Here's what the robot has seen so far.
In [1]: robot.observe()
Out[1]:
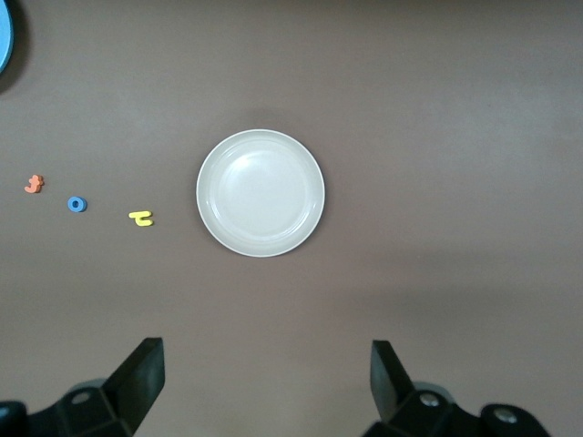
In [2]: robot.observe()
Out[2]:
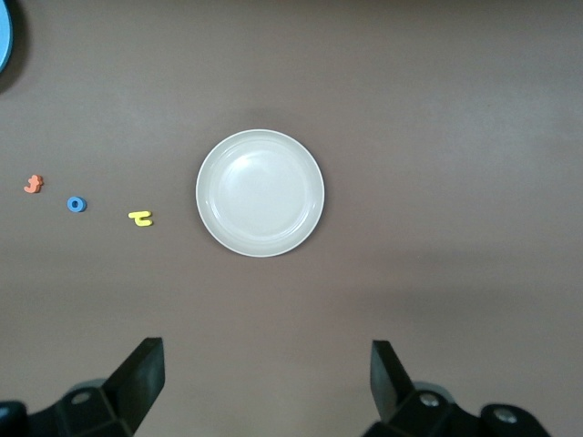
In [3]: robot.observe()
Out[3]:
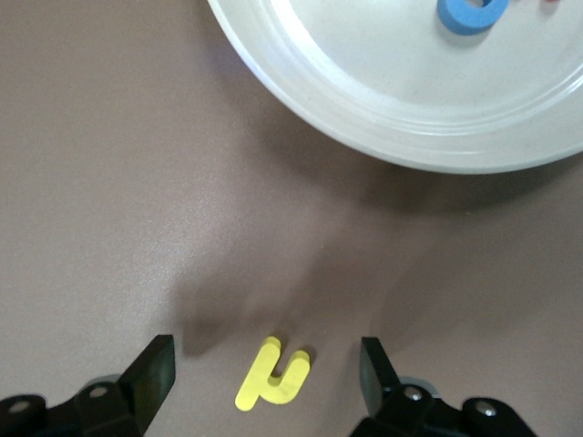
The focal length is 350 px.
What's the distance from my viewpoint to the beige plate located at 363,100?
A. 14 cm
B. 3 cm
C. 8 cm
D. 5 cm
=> A.
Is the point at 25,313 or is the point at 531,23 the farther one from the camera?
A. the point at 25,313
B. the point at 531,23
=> A.
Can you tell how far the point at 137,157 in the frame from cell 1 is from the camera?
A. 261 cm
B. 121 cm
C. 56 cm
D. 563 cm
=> C.
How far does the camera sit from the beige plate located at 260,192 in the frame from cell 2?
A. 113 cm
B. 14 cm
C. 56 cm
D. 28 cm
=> C.
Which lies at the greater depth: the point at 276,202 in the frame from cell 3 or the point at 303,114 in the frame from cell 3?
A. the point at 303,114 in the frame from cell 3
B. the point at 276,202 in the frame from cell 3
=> B.
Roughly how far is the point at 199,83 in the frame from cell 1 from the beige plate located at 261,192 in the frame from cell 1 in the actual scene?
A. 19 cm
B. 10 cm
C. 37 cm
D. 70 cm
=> A.
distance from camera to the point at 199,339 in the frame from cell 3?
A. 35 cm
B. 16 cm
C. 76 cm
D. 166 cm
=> B.
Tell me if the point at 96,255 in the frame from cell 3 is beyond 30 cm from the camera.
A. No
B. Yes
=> A.
